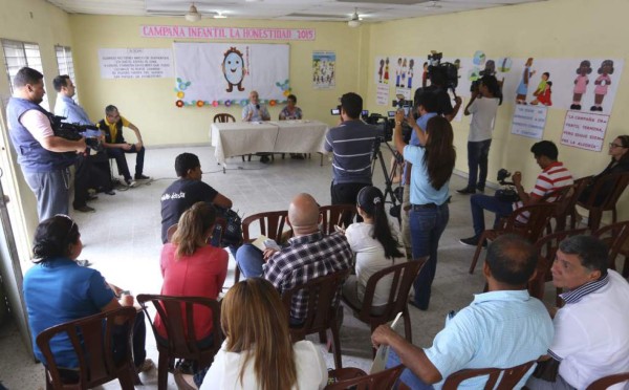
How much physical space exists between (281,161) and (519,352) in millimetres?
5762

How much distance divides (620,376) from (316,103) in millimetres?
7610

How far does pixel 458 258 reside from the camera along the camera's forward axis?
3.60 m

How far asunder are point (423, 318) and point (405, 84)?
214 inches

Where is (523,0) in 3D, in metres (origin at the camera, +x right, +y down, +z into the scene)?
(2.38, -2.21, 4.66)

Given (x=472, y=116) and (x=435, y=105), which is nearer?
(x=435, y=105)

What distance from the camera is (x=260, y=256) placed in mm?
2305

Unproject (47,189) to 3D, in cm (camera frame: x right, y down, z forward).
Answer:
(-206, -4, 317)

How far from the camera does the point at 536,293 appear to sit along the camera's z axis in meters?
2.45

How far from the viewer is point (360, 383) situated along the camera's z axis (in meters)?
1.25

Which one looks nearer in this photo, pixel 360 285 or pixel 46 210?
pixel 360 285

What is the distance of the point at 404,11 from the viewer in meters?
5.96

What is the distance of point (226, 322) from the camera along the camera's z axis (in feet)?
3.88

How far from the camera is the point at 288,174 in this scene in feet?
20.1

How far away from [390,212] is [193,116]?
4960 millimetres

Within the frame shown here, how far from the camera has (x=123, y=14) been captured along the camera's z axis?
670cm

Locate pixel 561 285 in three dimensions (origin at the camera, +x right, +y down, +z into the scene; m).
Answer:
(1.01, 0.37, 1.68)

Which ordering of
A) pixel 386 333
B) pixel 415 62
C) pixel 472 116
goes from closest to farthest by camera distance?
pixel 386 333 → pixel 472 116 → pixel 415 62

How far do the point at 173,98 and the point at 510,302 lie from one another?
7260 mm

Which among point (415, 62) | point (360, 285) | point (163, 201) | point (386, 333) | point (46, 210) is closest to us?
point (386, 333)

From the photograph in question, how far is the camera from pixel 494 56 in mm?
5430

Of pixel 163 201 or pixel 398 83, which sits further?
pixel 398 83

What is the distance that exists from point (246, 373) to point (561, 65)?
4.91 meters
